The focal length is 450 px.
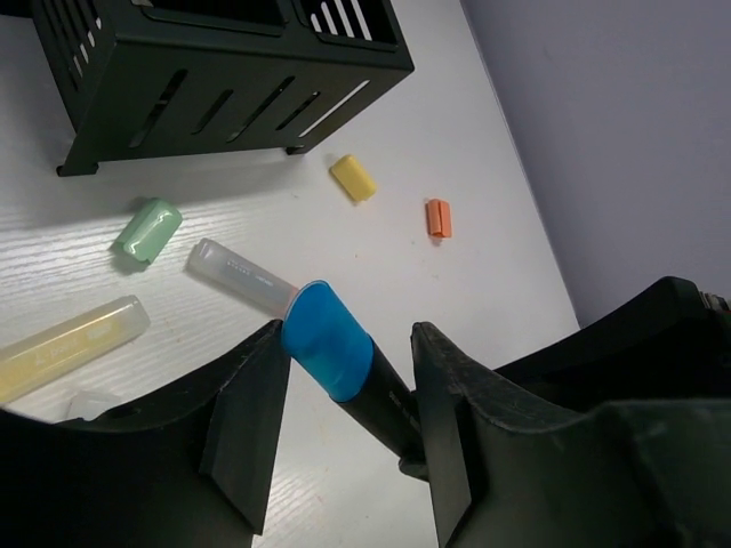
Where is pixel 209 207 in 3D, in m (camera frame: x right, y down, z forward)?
(-0.111, -0.051, 0.311)

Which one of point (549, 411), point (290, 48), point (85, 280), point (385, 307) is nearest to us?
point (549, 411)

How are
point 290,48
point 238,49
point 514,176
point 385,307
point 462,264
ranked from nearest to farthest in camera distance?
point 238,49, point 290,48, point 385,307, point 462,264, point 514,176

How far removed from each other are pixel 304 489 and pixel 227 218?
198 mm

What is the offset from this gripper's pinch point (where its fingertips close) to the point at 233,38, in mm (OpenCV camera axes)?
(-54, -124, 48)

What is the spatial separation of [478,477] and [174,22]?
0.199 meters

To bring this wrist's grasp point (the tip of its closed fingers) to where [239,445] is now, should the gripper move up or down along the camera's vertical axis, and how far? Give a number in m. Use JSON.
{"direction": "down", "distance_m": 0.018}

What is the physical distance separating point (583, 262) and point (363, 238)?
0.449m

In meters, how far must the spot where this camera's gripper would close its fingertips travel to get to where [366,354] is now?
0.012

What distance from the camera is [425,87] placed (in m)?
0.535

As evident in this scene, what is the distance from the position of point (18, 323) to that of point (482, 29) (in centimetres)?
73.5

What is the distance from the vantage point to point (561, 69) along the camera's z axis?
647 millimetres

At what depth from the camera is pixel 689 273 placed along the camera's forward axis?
24.05 inches

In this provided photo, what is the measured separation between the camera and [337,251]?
0.382m

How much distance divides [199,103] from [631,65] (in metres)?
0.602

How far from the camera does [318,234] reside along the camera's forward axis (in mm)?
372

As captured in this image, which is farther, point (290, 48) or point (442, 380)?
point (290, 48)

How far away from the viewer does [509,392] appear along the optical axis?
0.281 ft

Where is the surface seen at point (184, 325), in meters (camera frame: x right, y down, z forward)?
(-0.116, 0.029, 0.281)

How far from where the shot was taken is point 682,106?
568 mm

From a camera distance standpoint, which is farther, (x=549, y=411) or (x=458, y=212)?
(x=458, y=212)

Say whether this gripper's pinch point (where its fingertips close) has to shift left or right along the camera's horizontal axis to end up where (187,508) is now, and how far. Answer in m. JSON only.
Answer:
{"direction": "left", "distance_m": 0.022}

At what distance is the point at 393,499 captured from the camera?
14.19 inches

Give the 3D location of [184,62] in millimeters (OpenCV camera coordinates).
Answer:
(-79, -94, 191)

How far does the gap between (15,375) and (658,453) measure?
0.263 meters

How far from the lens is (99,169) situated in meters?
0.268

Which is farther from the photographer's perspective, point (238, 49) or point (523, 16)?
point (523, 16)
